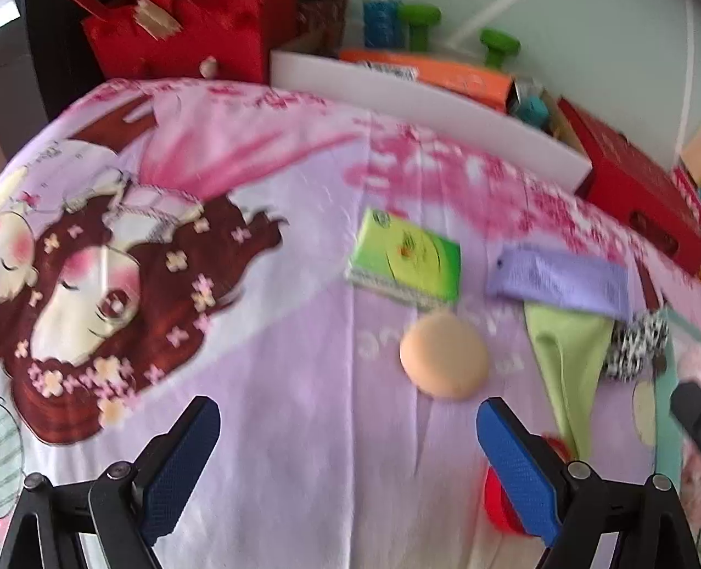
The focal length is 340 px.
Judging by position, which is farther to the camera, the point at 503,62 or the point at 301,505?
the point at 503,62

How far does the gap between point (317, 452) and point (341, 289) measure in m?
0.090

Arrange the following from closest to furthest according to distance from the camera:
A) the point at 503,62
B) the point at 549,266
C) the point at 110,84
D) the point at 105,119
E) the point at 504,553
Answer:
1. the point at 504,553
2. the point at 549,266
3. the point at 105,119
4. the point at 110,84
5. the point at 503,62

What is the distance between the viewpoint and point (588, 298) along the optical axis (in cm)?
16.5

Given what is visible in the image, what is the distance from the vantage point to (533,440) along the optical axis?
79mm

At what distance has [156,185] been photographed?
214 mm

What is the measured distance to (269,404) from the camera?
0.147m

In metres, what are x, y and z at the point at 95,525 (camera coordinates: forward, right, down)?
(0.040, -0.052, 0.048)

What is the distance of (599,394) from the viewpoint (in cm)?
18.1

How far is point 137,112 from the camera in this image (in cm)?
26.3

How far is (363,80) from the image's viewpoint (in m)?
0.330

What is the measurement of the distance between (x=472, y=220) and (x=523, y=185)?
10.8cm

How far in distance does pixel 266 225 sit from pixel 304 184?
0.050m

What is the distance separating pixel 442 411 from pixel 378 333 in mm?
54

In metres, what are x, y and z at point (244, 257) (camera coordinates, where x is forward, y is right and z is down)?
(0.191, -0.062, -0.017)

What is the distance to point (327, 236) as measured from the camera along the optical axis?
0.211 metres

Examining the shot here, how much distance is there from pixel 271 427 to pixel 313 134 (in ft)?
0.795

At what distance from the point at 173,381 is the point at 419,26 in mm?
604

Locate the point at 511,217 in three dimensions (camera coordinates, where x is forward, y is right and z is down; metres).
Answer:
(0.265, 0.139, -0.060)

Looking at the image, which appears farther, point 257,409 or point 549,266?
point 549,266

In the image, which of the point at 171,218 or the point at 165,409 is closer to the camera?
the point at 165,409

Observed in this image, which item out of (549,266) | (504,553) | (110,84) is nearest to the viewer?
(504,553)

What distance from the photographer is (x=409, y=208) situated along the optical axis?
242 millimetres
